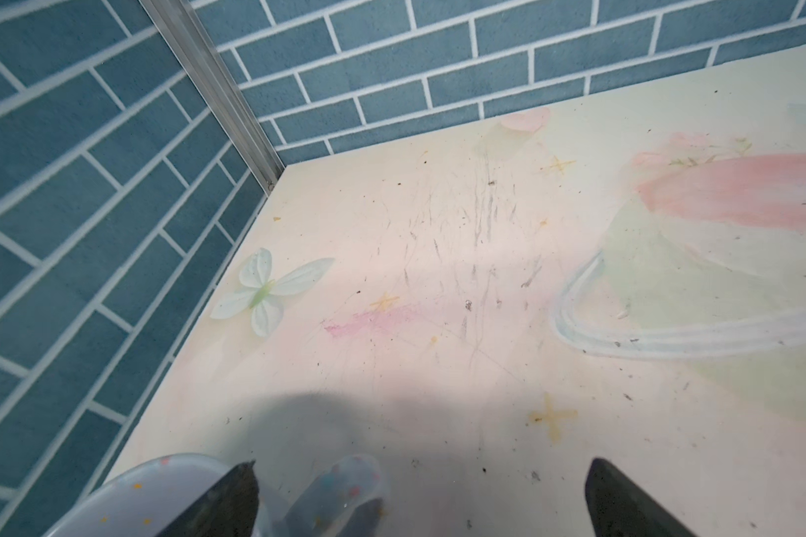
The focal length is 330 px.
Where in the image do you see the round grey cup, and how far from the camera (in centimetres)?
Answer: (162,498), 13.3 cm
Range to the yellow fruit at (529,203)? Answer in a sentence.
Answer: I can't answer that: there isn't a yellow fruit in the photo.
